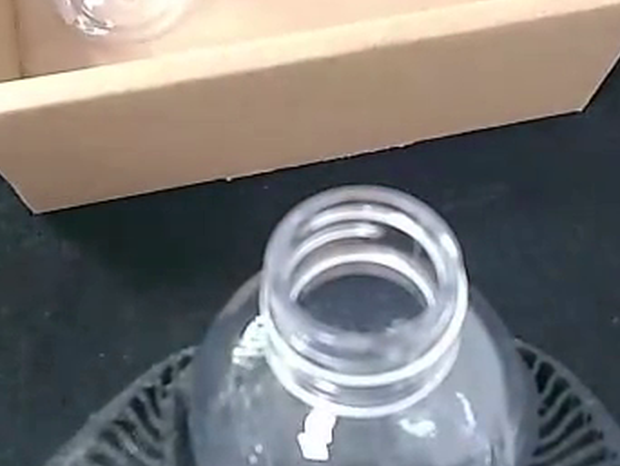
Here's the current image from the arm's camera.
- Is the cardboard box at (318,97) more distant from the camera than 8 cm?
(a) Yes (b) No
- (a) Yes
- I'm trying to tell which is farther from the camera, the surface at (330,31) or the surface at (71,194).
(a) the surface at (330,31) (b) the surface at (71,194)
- (b) the surface at (71,194)
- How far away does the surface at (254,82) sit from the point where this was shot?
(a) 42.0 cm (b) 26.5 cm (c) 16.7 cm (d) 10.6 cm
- (c) 16.7 cm
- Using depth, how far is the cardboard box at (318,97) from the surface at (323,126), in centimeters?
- 1.4 cm.
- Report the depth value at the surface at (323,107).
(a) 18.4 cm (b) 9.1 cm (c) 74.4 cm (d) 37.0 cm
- (a) 18.4 cm
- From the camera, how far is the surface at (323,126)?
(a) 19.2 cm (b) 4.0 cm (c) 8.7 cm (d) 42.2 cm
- (a) 19.2 cm
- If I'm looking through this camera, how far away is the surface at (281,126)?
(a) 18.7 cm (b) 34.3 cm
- (a) 18.7 cm
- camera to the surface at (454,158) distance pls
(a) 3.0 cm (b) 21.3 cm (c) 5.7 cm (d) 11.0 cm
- (b) 21.3 cm
